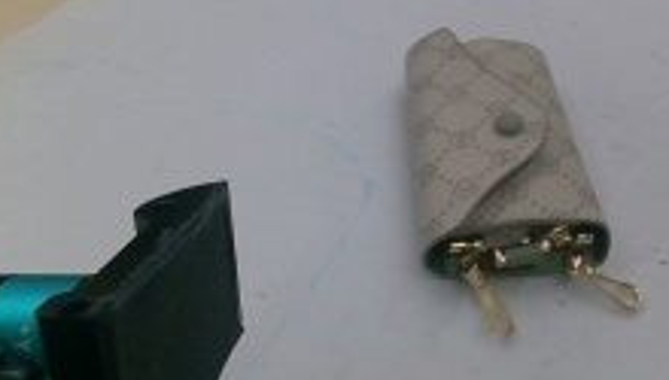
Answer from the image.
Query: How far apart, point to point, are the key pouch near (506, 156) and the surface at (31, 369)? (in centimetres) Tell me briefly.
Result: Roughly 17.1 cm.
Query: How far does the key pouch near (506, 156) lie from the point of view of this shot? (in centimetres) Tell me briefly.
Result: Estimated at 22.0 cm.
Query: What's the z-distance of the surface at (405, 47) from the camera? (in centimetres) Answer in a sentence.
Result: The depth is 32.6 cm.
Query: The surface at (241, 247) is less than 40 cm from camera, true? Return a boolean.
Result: true
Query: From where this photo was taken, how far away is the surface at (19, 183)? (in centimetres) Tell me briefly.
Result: 27.1 cm.
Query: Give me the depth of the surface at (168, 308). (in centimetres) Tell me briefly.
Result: About 8.4 cm from the camera.
